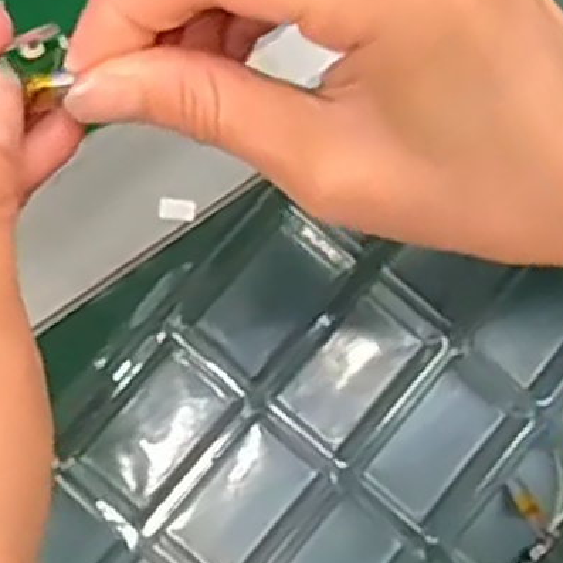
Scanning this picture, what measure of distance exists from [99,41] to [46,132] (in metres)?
0.025

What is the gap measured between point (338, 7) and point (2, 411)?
0.100 m

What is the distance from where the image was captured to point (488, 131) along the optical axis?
0.684 ft

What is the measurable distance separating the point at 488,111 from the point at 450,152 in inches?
0.44

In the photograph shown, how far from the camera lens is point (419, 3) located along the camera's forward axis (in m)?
0.194

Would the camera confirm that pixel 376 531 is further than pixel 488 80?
Yes

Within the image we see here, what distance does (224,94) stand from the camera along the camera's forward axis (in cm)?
22.4

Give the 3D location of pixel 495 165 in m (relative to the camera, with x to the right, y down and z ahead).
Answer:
(0.042, -0.023, 0.213)

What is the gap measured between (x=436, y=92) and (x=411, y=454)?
213 mm

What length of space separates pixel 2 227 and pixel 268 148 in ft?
0.184

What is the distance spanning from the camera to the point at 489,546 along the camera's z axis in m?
0.378

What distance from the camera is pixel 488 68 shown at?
7.97 inches

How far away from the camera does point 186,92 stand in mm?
225

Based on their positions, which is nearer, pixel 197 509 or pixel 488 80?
pixel 488 80

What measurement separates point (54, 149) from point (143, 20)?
38 millimetres

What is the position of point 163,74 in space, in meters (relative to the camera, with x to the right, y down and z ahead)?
(-0.024, -0.043, 0.225)

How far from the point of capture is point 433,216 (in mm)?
222

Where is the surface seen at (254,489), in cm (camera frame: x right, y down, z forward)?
(-0.9, 7.1, 37.5)

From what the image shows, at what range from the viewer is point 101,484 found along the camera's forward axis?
1.214ft

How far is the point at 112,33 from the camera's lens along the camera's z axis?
0.223m
